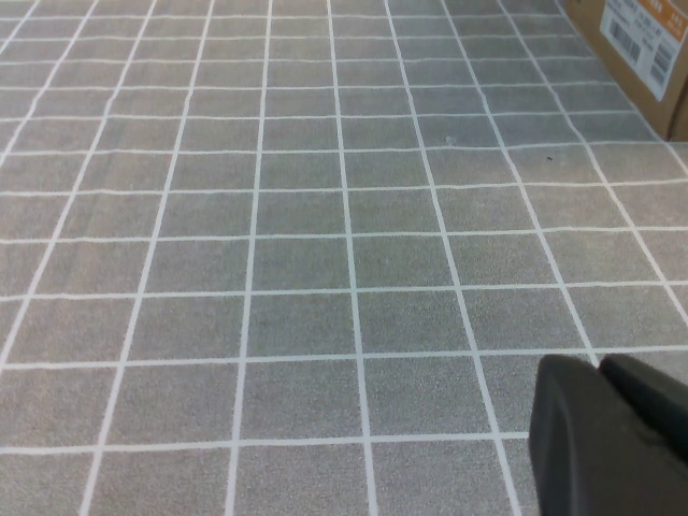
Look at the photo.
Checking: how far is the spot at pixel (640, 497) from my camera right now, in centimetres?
6.6
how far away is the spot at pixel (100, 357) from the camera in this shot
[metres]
0.278
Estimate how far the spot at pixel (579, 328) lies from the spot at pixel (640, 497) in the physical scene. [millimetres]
237
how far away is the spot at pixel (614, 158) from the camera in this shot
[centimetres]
38.9
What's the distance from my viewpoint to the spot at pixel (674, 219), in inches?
13.6
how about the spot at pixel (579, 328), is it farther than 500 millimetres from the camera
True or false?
false
